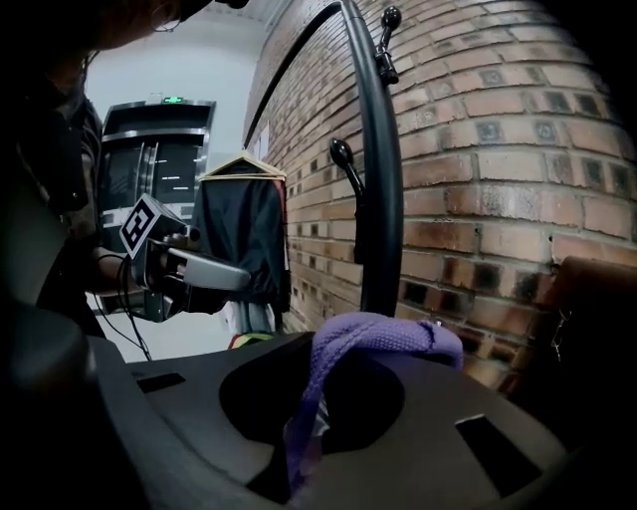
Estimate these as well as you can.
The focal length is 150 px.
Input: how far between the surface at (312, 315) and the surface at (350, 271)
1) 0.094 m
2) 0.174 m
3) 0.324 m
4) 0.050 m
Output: 3
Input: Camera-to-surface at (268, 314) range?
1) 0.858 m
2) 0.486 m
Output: 1
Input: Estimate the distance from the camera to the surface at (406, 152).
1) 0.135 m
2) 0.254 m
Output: 2
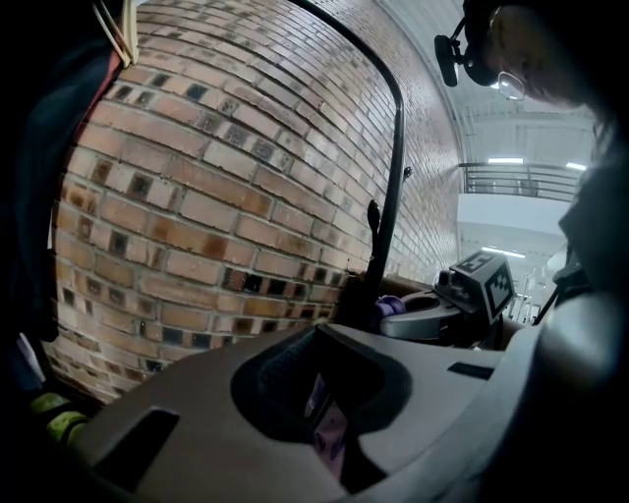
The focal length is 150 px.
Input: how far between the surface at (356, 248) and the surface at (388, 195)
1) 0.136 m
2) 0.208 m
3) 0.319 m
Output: 3
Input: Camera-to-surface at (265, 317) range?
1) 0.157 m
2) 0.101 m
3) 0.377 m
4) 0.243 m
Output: 3
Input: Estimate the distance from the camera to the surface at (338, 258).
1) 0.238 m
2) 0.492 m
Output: 2
